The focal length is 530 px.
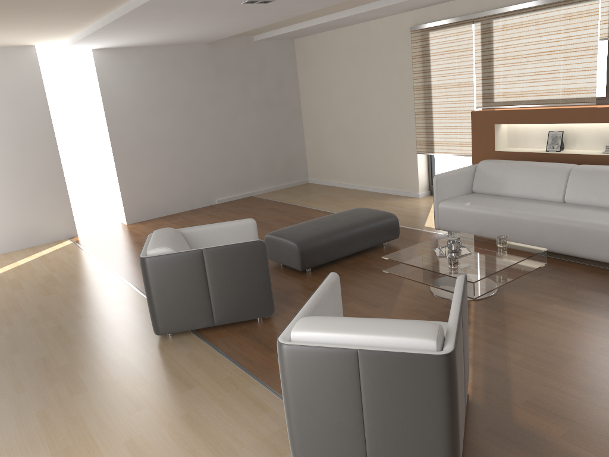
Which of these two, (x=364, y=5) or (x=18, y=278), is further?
(x=364, y=5)

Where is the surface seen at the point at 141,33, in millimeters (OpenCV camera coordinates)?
(-1924, -2304, 6238)

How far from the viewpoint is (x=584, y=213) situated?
182 inches

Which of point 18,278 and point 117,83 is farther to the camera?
point 117,83

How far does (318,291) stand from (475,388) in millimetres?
1042

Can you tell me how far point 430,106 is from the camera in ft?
23.0

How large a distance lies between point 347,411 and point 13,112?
6.47 metres

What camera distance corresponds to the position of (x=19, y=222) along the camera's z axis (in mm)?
7057

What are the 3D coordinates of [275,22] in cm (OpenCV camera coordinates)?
(-37, -256, 654)

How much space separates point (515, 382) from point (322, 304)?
119 centimetres

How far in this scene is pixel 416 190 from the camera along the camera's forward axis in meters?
7.59

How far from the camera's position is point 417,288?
14.3 ft

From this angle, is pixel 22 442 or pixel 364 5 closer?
pixel 22 442

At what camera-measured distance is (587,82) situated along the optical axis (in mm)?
5308

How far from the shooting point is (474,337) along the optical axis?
3.46 meters

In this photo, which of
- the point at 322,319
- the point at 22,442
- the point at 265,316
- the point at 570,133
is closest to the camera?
the point at 322,319

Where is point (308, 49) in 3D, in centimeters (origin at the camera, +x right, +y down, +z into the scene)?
(6, -300, 884)

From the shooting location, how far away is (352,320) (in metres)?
2.29

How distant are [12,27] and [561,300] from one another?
18.5 feet

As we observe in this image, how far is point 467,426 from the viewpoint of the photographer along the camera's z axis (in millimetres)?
2612

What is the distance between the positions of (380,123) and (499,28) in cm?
230

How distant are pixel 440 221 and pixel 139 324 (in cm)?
322

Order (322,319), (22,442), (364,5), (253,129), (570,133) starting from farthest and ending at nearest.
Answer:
(253,129) → (364,5) → (570,133) → (22,442) → (322,319)
